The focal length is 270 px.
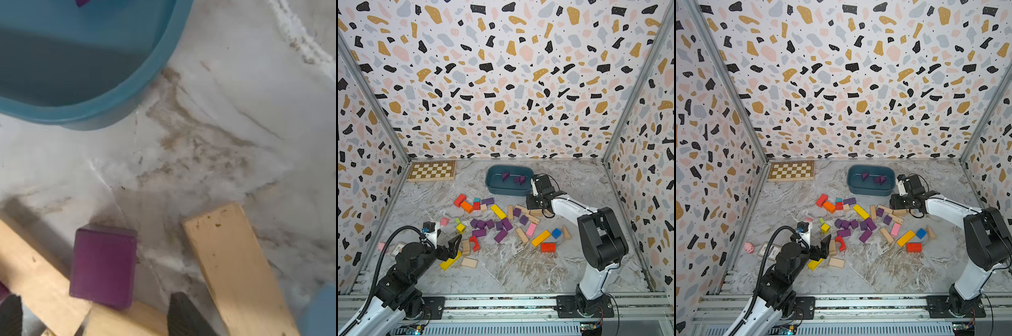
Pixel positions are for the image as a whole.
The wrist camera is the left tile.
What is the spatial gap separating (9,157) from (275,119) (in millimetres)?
158

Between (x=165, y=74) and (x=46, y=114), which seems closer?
(x=46, y=114)

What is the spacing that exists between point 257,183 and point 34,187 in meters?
0.127

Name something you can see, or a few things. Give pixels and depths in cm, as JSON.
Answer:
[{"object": "storage bin", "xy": [102, 57], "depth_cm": 16.2}, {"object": "purple brick", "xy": [102, 267], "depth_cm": 12.7}]

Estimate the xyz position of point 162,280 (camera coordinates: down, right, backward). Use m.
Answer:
(0.057, -0.005, -0.157)

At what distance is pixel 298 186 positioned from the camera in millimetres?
169

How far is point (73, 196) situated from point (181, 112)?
0.079 m

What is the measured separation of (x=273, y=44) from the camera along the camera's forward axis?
17.6cm

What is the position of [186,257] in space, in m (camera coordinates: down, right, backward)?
(0.045, 0.008, -0.159)

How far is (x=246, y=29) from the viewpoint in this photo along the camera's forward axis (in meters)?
0.176

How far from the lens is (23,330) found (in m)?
0.146

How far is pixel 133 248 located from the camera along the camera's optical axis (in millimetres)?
129

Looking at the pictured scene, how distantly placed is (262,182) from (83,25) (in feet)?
0.449

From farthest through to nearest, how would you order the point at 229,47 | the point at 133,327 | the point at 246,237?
the point at 229,47, the point at 246,237, the point at 133,327

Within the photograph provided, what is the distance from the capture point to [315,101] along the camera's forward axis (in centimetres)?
17.5

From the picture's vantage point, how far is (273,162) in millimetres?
169

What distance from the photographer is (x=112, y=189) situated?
0.520 ft

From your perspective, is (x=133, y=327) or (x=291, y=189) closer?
(x=133, y=327)
